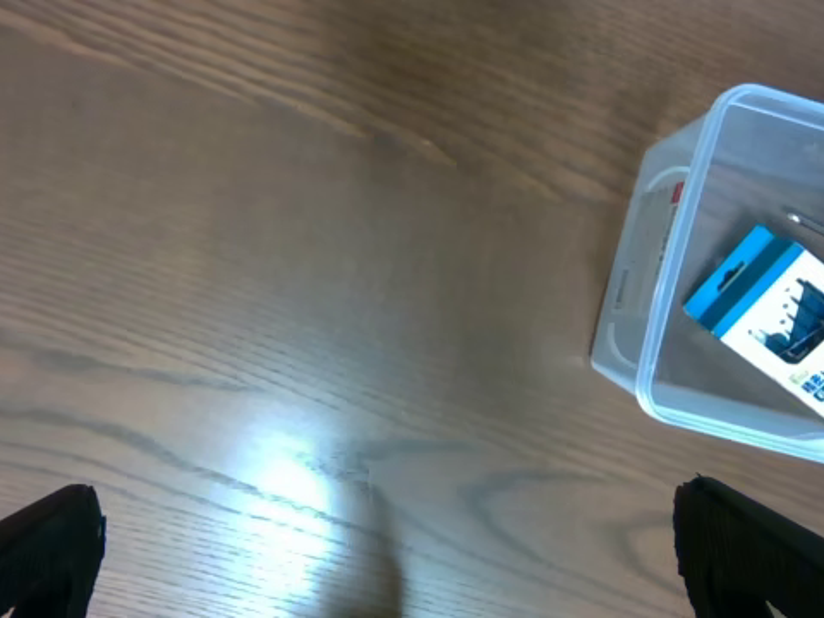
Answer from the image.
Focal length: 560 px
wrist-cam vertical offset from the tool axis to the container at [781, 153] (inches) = up by 0.2
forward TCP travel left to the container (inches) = 11.9
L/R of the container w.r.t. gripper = right
